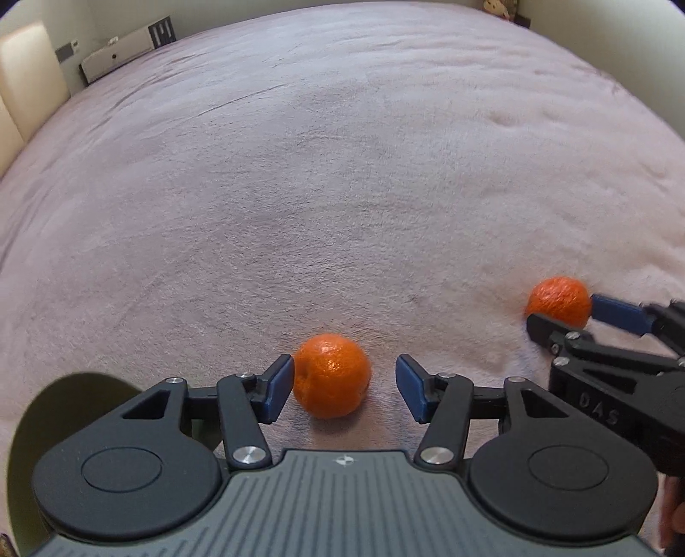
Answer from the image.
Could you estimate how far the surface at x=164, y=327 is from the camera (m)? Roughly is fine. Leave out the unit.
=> 0.22
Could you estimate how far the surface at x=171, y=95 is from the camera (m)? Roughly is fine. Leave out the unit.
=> 0.50
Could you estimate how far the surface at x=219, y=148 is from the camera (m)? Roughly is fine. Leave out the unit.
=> 0.35
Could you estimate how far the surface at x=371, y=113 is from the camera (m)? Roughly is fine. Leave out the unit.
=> 0.35
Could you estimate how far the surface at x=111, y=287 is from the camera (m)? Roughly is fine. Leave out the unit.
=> 0.25
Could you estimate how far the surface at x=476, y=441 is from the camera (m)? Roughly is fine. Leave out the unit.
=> 0.16
